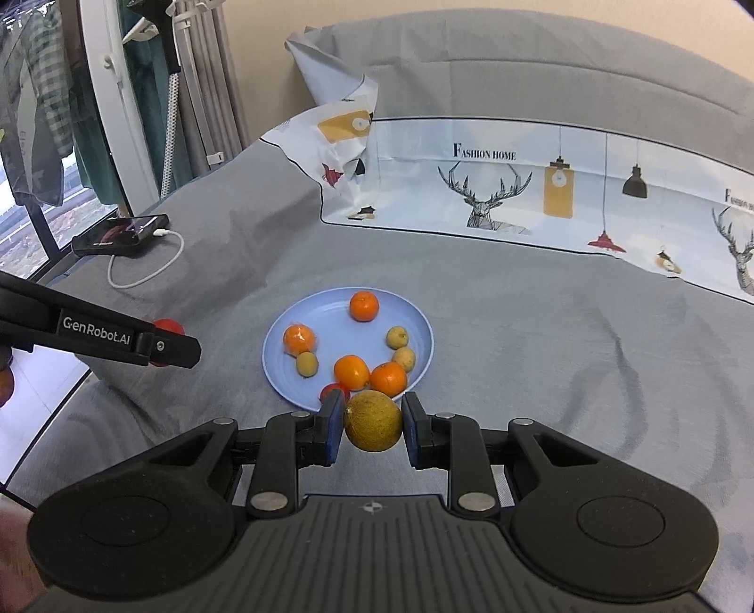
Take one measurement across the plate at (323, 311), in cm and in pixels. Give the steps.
Physical size ≈ 19.9 cm
Edges: (262, 363), (430, 327)
Apparent size = √((430 − 262)² + (363 − 327)²) = 172 px
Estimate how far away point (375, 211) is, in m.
0.697
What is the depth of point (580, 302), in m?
0.444
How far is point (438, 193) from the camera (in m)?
0.695
